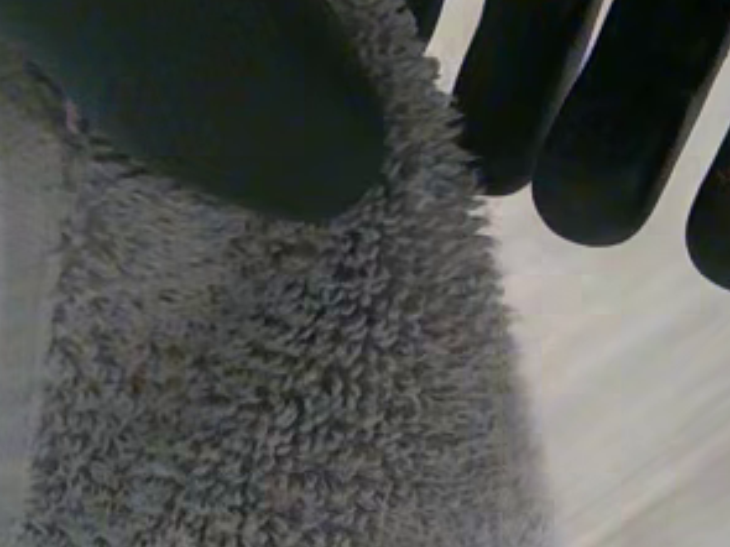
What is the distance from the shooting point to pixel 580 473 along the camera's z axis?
630 millimetres

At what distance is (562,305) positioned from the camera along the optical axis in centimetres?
67.7

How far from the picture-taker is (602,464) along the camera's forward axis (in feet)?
2.043

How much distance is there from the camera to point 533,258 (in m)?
0.703

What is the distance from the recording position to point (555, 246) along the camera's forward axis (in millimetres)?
696

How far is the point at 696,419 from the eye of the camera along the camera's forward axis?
23.51 inches

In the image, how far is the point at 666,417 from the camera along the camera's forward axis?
0.608m

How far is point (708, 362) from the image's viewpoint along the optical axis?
1.978ft

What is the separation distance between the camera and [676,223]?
0.647 meters
